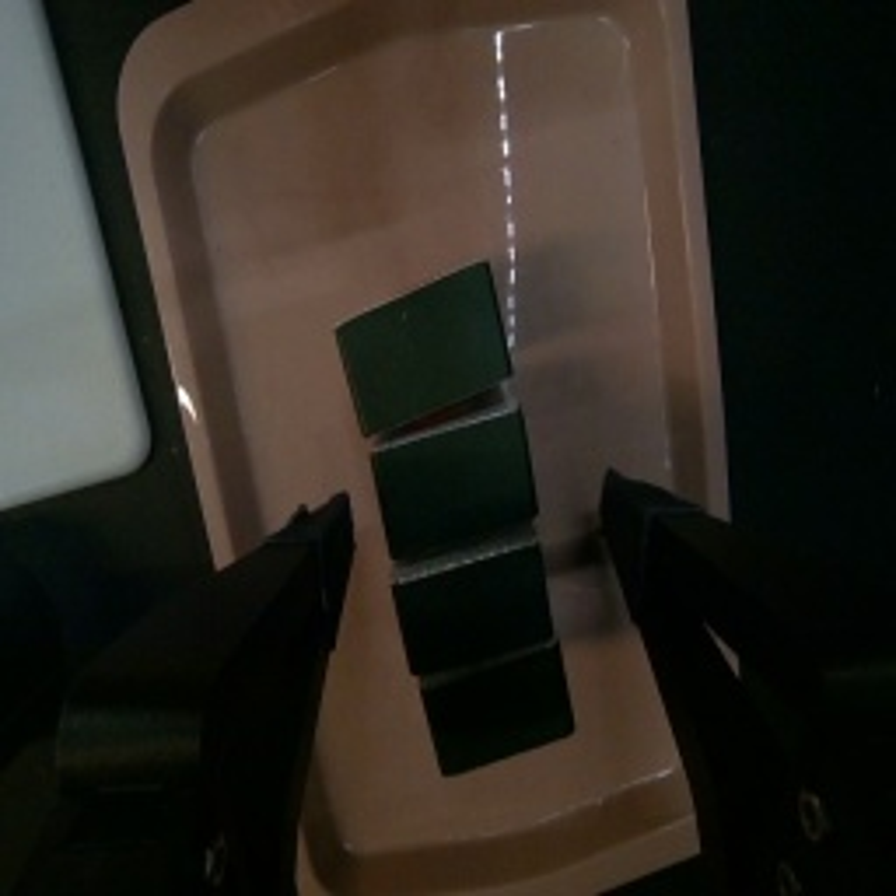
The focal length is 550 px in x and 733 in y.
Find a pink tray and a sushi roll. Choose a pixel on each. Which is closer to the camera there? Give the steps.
Pink tray: at (239, 246), depth ~ 15.9 cm
Sushi roll: at (456, 509), depth ~ 13.6 cm
Comparison: 13.6 < 15.9
Closer: sushi roll
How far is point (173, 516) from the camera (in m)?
0.17
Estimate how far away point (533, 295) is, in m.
0.16
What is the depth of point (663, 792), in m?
0.19
